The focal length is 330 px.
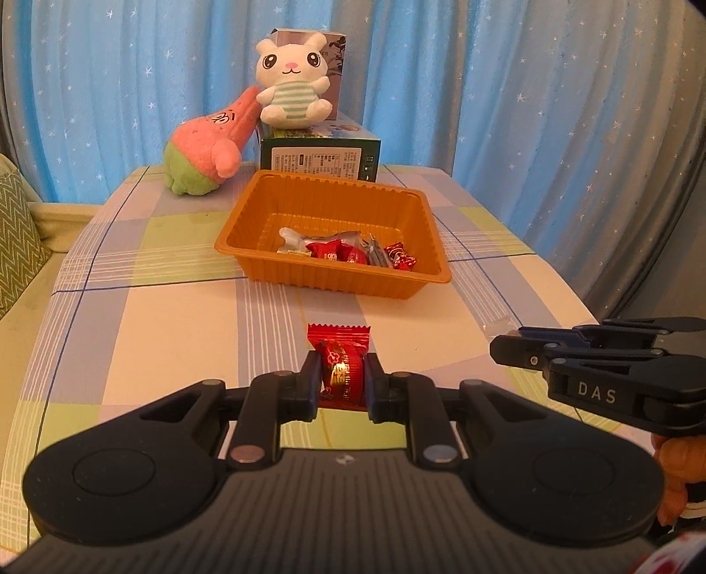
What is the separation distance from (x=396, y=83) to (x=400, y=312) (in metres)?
0.69

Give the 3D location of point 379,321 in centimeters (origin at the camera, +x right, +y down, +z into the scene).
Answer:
(4.2, 5.0, 38.7)

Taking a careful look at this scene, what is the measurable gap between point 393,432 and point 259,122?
56.7 cm

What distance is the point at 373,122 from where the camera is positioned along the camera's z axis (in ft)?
2.76

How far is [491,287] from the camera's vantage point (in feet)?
1.52

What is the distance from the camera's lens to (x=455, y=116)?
73.0 cm

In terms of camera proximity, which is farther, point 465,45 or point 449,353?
point 465,45

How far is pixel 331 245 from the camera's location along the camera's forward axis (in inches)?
16.83

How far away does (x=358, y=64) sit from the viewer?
0.65 metres

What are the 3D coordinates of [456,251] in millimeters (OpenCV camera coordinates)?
(185, -45, 523)

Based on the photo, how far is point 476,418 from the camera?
0.251ft

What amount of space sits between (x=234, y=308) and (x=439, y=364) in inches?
9.61

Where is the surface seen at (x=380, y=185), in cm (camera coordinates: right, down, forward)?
(5.8, -14.9, 50.7)

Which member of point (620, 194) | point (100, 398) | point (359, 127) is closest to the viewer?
point (100, 398)

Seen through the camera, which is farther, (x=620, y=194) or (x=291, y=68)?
(x=620, y=194)

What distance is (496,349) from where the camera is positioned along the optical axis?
19.4 centimetres

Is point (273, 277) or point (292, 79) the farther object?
point (292, 79)

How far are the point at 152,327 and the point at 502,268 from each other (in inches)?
20.47

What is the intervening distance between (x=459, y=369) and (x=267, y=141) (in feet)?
1.40

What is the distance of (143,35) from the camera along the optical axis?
0.59 metres

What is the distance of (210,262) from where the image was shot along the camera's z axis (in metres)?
0.42

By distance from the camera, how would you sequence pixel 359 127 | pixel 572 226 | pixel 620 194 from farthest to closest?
pixel 572 226 → pixel 620 194 → pixel 359 127

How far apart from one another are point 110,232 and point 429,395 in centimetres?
55.5
